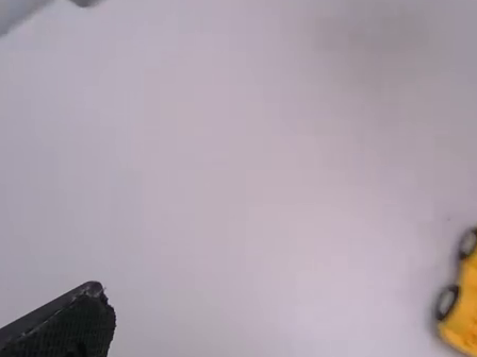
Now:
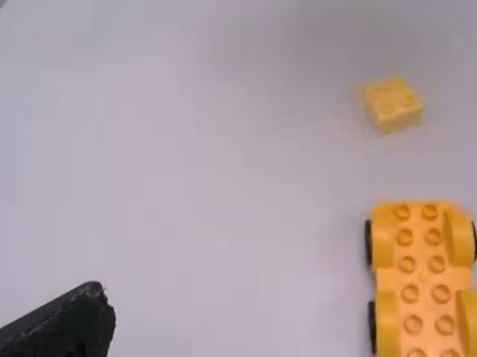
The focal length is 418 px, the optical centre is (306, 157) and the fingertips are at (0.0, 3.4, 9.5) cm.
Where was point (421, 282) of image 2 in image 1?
out of view
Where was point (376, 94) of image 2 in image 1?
out of view
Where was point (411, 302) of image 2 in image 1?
out of view
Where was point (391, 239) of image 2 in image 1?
out of view
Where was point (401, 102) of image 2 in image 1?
out of view
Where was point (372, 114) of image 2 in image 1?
out of view
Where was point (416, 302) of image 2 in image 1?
out of view
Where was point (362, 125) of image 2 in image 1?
out of view
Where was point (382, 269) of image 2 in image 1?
[474, 269]
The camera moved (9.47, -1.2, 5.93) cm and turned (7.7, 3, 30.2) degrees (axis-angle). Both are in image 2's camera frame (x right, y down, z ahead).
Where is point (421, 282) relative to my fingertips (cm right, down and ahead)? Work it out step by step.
Same point in image 1: out of view, so can't triangulate
Depth by eye ≈ 22.2 cm
Right of the camera = (x − centre x) × depth / focal length = (421 − 306) × 22.2 / 418 = 6.1 cm
Down from the camera = (y − centre y) × depth / focal length = (282 − 157) × 22.2 / 418 = 6.6 cm
Offset = (right, down, depth) − fingertips = (6.1, 6.6, 22.2) − (0.0, 3.4, 9.5) = (6.1, 3.2, 12.7) cm
Between the fingers? no
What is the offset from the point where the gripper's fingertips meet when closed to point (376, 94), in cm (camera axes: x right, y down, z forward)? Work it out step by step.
Same point in image 1: out of view, so can't triangulate
Depth by eye ≈ 30.2 cm
Right of the camera = (x − centre x) × depth / focal length = (376 − 306) × 30.2 / 418 = 5.1 cm
Down from the camera = (y − centre y) × depth / focal length = (94 − 157) × 30.2 / 418 = -4.6 cm
Offset = (right, down, depth) − fingertips = (5.1, -4.6, 30.2) − (0.0, 3.4, 9.5) = (5.1, -8.0, 20.7) cm
Between the fingers? no
